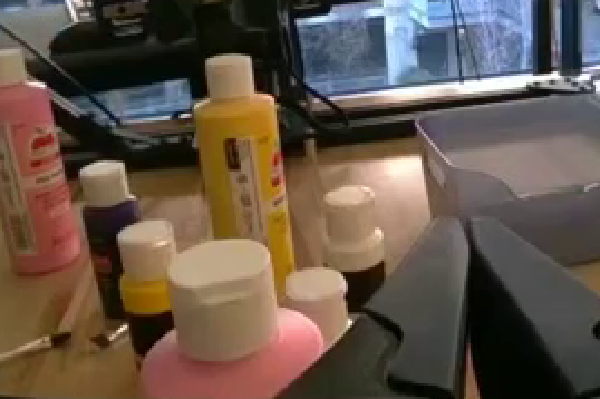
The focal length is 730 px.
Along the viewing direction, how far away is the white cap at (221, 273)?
18.5 cm.
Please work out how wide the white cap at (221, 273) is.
2.5 cm.
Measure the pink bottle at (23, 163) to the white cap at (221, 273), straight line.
40.2 cm.
